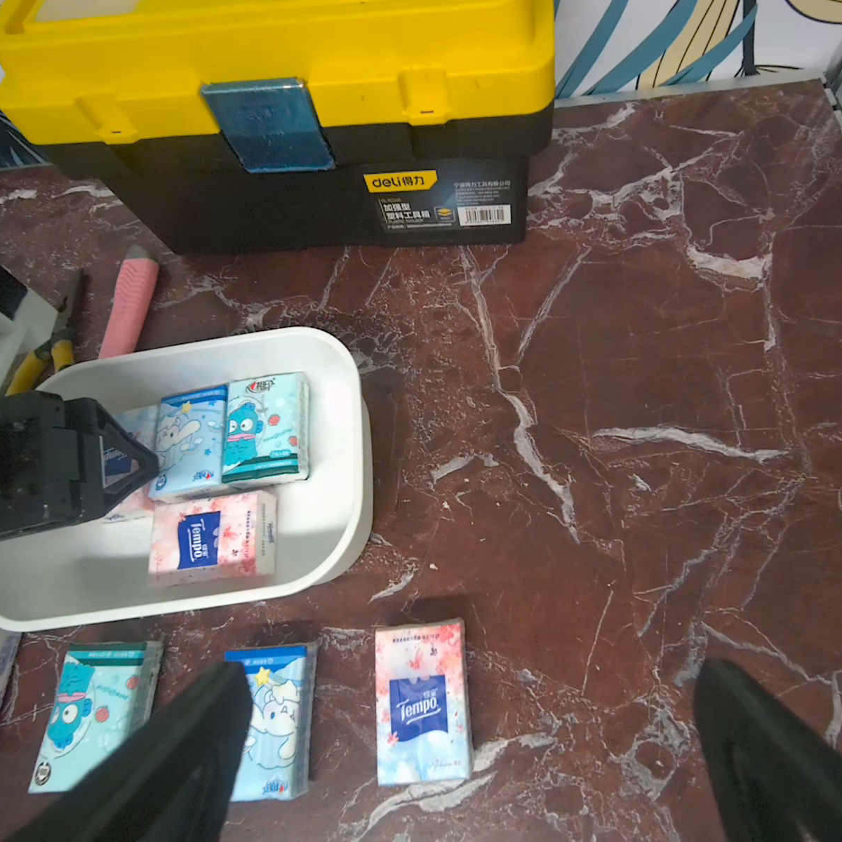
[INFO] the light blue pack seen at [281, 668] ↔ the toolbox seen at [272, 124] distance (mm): 316
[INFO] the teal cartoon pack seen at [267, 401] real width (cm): 6.0
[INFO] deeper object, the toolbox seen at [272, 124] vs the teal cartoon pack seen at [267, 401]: teal cartoon pack
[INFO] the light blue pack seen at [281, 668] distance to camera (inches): 11.3
